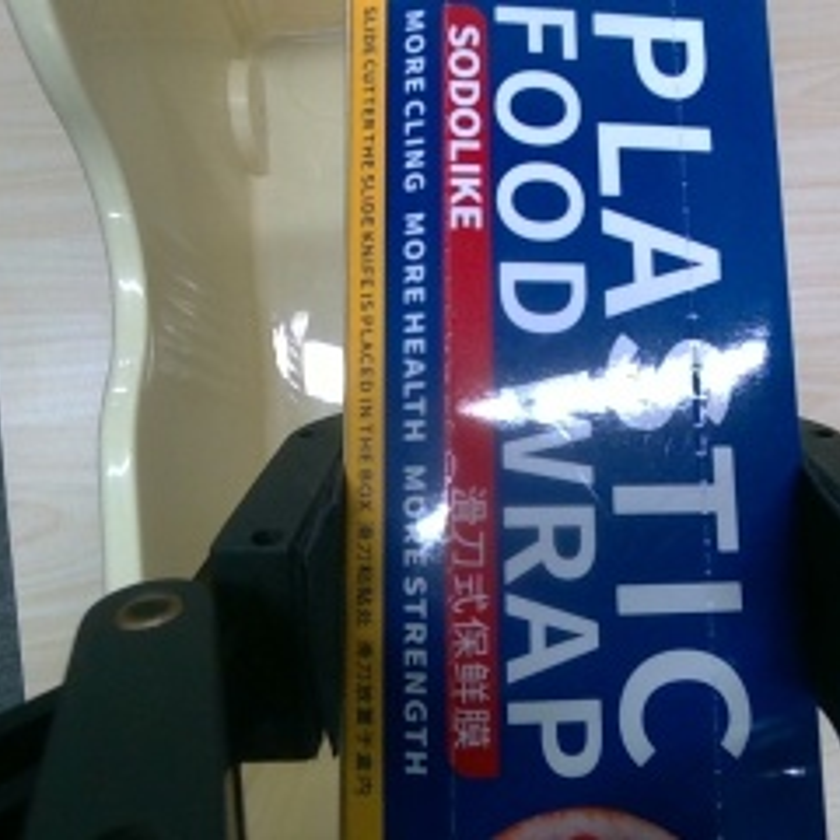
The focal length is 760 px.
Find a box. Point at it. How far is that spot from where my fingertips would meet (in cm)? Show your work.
Where the fingertips would meet: at (555, 463), depth: about 11.2 cm
Box: at (582, 701), depth: about 8.2 cm
Forward = object depth - fingertip depth = 8.2 - 11.2 = -3.0 cm
Right of the fingertips: about 0.0 cm
Down from the fingertips: about 2.4 cm
Straight-line distance = sqrt(forward^2 + right^2 + down^2) = sqrt((-3.0)^2 + 0.0^2 + 2.4^2) = 3.8 cm
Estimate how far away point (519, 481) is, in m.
0.086
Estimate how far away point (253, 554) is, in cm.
7.0
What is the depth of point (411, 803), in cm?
7.9
